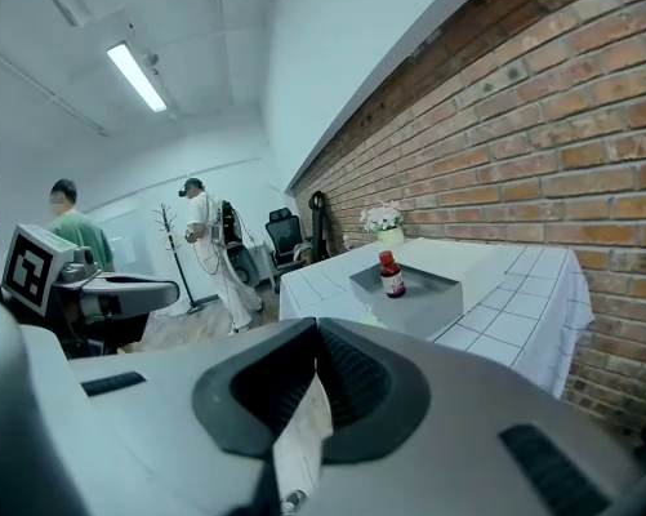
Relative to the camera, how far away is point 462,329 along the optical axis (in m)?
0.281

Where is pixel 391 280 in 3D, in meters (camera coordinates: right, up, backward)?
(0.150, -0.052, -0.422)

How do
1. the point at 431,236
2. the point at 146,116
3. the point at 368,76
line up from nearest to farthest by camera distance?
the point at 368,76, the point at 431,236, the point at 146,116

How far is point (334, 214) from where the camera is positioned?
1692mm

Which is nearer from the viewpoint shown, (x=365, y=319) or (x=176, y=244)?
(x=365, y=319)

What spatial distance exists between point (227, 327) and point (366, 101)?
2.576 metres

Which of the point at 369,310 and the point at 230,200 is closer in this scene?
the point at 369,310

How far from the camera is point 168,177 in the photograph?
2.607 meters

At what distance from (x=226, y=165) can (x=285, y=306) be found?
10.061ft

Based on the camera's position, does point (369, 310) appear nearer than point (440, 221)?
Yes

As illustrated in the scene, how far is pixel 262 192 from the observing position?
10.221ft

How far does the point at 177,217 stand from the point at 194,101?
6.664 ft

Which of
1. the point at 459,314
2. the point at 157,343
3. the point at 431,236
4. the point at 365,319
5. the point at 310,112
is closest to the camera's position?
the point at 459,314

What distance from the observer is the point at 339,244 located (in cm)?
182.4

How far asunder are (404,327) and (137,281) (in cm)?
35.5

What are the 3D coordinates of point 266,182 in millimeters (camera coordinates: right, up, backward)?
(-987, 1292, -3105)

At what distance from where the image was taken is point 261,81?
2.187 meters

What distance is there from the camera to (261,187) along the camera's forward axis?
3.096 meters

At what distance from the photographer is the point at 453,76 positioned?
0.374 m

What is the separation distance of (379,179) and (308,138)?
0.705 m

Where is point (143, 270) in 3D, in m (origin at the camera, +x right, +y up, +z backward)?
(-3.139, -0.338, -2.706)

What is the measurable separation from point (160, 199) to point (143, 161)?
828 mm

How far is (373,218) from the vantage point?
80.8 centimetres
